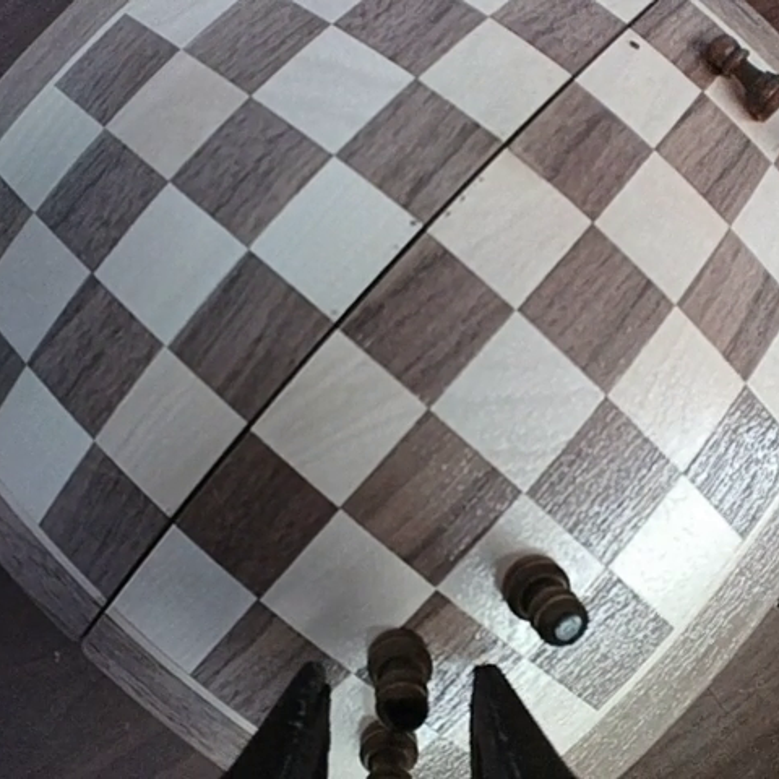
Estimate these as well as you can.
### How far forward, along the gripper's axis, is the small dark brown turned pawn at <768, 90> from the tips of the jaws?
0.075m

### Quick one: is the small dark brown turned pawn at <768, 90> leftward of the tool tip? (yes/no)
no

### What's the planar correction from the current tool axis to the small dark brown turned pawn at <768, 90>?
0.102m to the right / 0.121m up

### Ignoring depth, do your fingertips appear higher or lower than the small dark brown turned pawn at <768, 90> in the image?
lower

